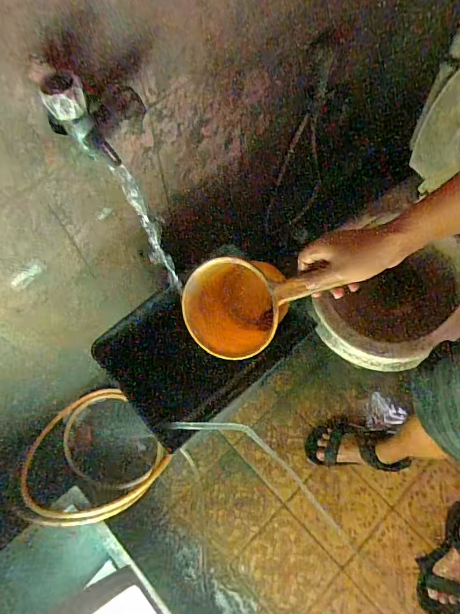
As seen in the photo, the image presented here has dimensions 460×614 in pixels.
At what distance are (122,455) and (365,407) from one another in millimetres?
663

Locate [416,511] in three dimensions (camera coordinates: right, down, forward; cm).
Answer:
(46.6, 51.2, 108.1)

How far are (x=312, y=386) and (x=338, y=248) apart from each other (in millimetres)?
751

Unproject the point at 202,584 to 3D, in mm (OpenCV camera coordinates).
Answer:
(-66, 672, 1046)

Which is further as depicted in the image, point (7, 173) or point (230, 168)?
point (230, 168)

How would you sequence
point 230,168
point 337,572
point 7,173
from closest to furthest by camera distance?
1. point 7,173
2. point 230,168
3. point 337,572

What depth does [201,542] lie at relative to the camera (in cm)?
107.5

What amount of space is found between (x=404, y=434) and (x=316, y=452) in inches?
10.08

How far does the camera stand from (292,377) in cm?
118.6

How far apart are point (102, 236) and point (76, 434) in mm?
604

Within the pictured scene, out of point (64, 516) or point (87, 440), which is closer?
point (64, 516)

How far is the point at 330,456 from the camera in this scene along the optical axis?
114.2cm

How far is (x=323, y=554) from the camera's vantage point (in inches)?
41.69

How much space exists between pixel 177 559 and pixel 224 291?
2.493 ft

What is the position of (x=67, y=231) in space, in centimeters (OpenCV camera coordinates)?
(-26.0, -12.1, 69.0)

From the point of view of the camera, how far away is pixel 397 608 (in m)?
1.006

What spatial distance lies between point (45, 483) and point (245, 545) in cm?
51.1

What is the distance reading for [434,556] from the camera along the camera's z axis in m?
1.028

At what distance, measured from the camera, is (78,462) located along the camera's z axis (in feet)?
3.597

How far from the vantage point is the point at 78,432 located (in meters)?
1.123

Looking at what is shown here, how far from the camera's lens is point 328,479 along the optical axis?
3.670 feet

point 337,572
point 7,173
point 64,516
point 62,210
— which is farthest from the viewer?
point 337,572

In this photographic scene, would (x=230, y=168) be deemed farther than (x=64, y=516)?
No
